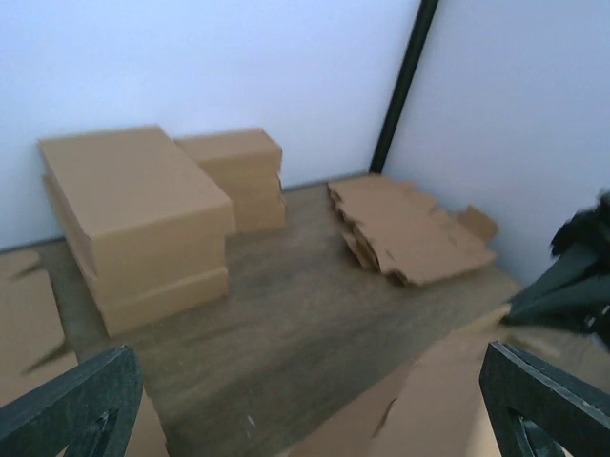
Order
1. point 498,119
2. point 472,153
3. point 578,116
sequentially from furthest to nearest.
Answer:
1. point 472,153
2. point 498,119
3. point 578,116

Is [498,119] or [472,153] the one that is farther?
[472,153]

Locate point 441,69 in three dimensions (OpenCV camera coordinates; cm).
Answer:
(31.1, -37.9, 86.6)

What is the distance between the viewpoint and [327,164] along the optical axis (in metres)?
0.986

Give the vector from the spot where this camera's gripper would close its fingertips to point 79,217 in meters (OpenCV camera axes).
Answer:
(-0.267, -0.051, 0.335)

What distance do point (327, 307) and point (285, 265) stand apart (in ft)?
0.394

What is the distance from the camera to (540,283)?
0.273 meters

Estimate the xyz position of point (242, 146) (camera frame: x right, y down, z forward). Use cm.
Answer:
(-12.6, -16.3, 70.9)

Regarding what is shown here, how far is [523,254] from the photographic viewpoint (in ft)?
2.636

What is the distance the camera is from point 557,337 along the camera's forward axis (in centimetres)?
67.2

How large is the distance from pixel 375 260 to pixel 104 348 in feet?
1.505

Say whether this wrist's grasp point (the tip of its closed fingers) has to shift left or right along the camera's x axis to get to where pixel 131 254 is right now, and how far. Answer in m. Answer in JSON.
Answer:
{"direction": "left", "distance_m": 0.218}

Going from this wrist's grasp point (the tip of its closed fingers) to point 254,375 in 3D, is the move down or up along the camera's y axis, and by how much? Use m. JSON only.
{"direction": "down", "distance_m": 0.165}

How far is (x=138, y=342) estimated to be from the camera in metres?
0.525

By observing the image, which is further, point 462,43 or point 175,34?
point 462,43

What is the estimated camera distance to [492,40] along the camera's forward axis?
0.758 meters

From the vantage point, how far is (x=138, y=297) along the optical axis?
50.8 cm

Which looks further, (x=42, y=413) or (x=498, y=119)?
(x=498, y=119)

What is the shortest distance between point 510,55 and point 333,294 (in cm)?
59.2

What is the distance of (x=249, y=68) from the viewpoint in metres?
0.705

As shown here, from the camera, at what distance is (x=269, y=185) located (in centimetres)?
72.8

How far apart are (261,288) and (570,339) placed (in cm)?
56.7

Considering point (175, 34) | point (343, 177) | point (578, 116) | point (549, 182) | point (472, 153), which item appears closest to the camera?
point (175, 34)

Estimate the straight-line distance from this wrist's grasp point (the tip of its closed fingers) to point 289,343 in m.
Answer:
0.492

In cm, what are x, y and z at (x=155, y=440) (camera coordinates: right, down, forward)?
(-16.7, 22.7, 40.2)

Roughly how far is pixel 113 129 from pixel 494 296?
2.502 feet
